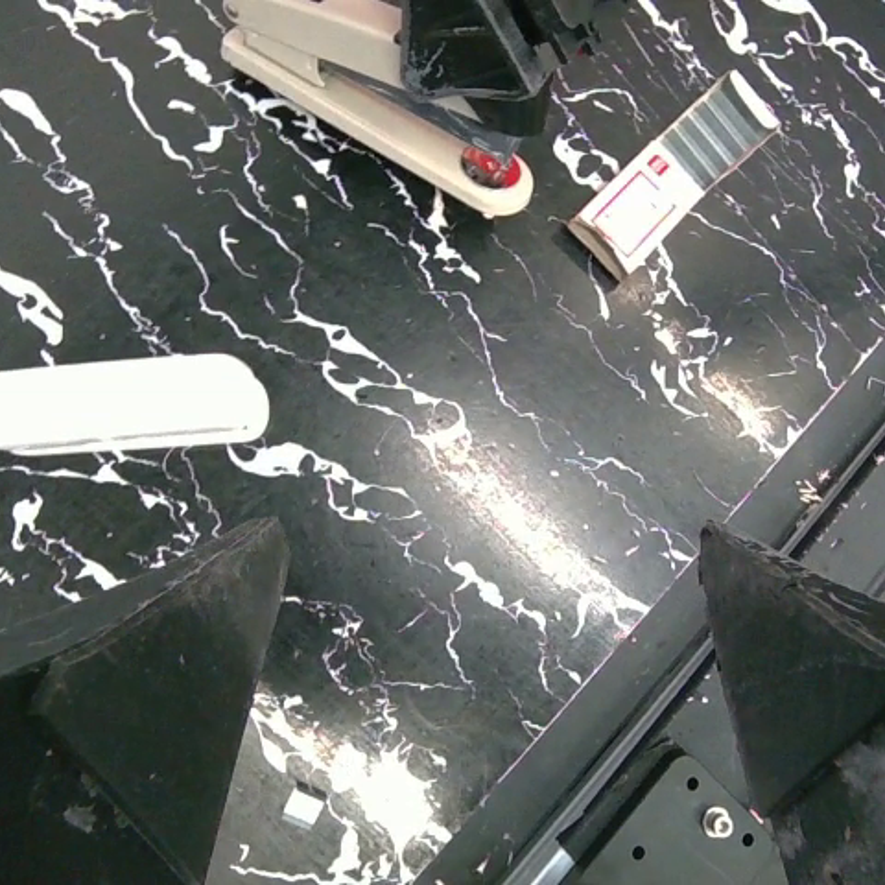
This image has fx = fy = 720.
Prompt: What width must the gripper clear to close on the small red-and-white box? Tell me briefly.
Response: I'd put it at 38 millimetres.

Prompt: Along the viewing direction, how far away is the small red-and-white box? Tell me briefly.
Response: Around 363 millimetres.

